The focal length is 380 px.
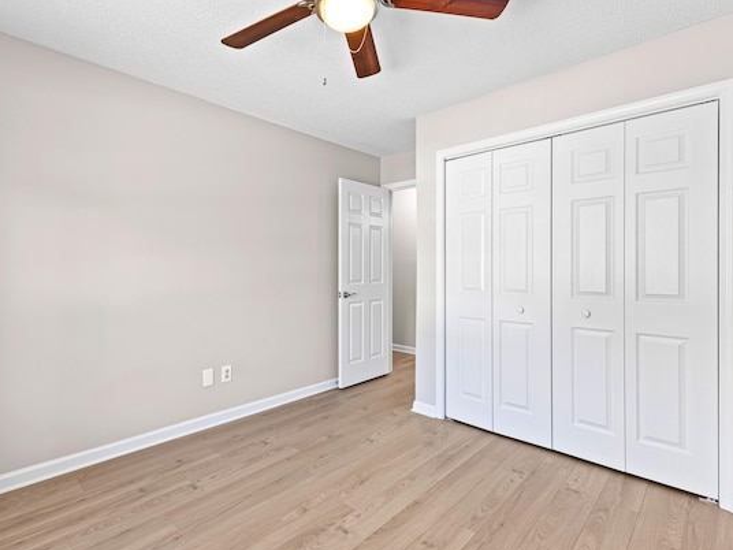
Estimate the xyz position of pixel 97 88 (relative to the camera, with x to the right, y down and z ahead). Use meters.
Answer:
(-1.70, -1.18, 2.29)

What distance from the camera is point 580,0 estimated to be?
1.90m

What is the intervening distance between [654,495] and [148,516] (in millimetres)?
2632

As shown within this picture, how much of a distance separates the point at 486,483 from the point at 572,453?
2.35 ft

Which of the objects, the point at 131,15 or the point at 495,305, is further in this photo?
the point at 495,305

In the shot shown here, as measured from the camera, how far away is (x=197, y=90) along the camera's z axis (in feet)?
8.83

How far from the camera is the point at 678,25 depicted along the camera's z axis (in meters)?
2.14

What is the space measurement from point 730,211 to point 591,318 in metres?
0.85

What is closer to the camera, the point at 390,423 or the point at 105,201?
the point at 105,201

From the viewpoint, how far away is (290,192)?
347cm

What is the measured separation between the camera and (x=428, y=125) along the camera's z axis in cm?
319

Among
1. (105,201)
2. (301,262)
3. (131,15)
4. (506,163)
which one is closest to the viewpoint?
(131,15)

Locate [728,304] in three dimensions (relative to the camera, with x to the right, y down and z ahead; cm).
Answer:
(181, 15, 208)

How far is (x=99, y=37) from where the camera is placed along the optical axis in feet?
6.64

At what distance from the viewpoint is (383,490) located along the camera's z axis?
7.01 feet

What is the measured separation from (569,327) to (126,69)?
10.9 ft

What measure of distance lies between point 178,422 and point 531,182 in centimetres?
302

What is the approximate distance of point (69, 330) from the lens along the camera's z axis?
2.19 meters

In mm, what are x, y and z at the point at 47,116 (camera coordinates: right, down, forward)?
(-1866, -922, 2098)

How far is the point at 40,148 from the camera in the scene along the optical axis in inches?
81.7

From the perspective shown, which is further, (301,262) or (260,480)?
(301,262)

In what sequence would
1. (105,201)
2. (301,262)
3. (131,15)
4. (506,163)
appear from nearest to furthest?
(131,15) < (105,201) < (506,163) < (301,262)

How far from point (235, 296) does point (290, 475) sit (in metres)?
1.43
